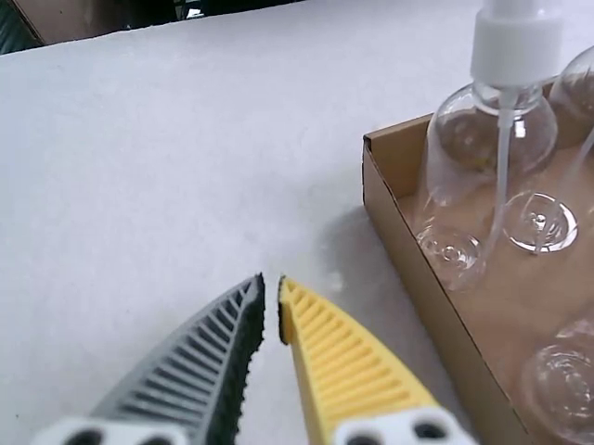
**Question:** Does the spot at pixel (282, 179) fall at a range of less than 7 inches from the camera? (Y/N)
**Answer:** N

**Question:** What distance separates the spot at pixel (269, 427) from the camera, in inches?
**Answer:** 7.0

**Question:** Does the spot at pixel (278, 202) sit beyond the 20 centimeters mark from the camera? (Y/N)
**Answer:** Y

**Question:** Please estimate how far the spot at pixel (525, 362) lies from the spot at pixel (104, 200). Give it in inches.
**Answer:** 9.8

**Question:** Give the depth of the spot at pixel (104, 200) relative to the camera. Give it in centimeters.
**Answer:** 26.6

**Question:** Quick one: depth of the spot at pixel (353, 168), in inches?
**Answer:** 10.2

